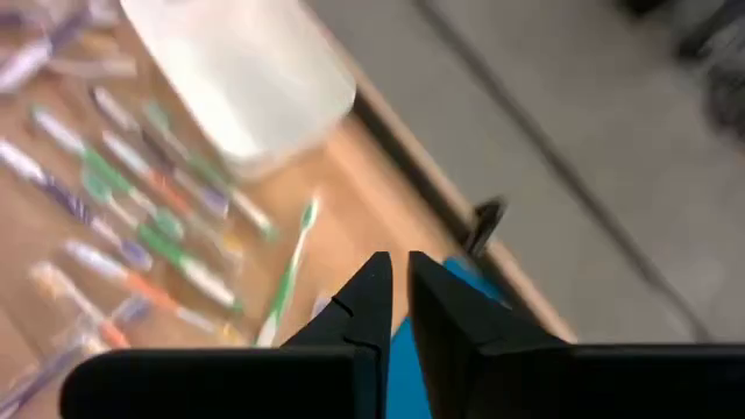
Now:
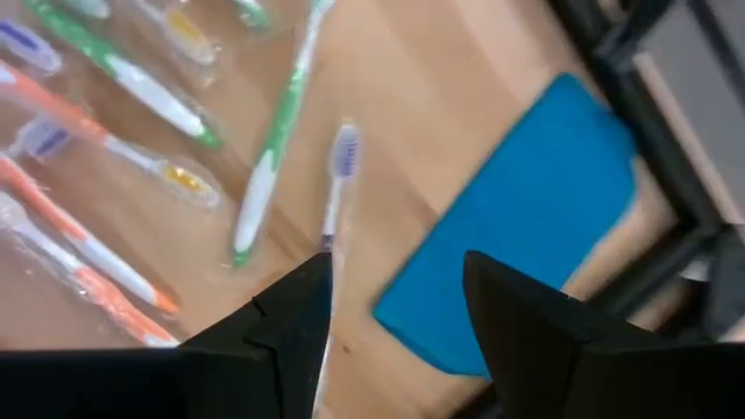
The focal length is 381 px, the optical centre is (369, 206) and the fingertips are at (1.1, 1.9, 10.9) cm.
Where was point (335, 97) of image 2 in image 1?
[315, 277]
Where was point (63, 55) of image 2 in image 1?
[154, 260]
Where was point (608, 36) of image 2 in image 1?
[469, 238]
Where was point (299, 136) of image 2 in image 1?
[292, 301]
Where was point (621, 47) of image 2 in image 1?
[476, 242]
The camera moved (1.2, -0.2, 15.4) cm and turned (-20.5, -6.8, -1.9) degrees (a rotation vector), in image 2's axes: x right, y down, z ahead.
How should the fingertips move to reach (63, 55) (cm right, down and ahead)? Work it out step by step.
Match in image 1: (154, 260)
Lens distortion: small
With the camera's turn undone = (154, 260) rotated by (20.5, 6.8, 1.9) degrees = (208, 116)
Parallax in x = 208 − 63 = 145 px
Pixels from centre = 208 − 369 = -161 px
Depth = (focal length × move right − pixels from centre × move ahead) / parallax = (381 × 1.2 − (-161) × 15.4) / 145 = (457.2 − (-2479.4)) / 145 = 2936.6 / 145 = 20.3 cm
Right of the camera ≈ -16.5 cm
Down from the camera ≈ -8.1 cm
From the fingertips = (right, down, depth) − fingertips = (-16.5, -8.1, 20.3) − (1.1, 1.9, 10.9) = (-17.6, -10.0, 9.4) cm
Between the fingers? no
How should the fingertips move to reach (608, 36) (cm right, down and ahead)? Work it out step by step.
Match in image 1: (469, 238)
Lens distortion: small
With the camera's turn undone = (469, 238) rotated by (20.5, 6.8, 1.9) degrees = (525, 102)
Parallax in x = 525 − 608 = -83 px
Pixels from centre = 525 − 369 = 156 px
Depth = (focal length × move right − pixels from centre × move ahead) / parallax = (381 × 1.2 − 156 × 15.4) / (-83) = (457.2 − 2402.4) / (-83) = -1945.2 / (-83) = 23.4 cm
Right of the camera ≈ 14.9 cm
Down from the camera ≈ -10.6 cm
From the fingertips = (right, down, depth) − fingertips = (14.9, -10.6, 23.4) − (1.1, 1.9, 10.9) = (13.8, -12.5, 12.5) cm
Between the fingers? no
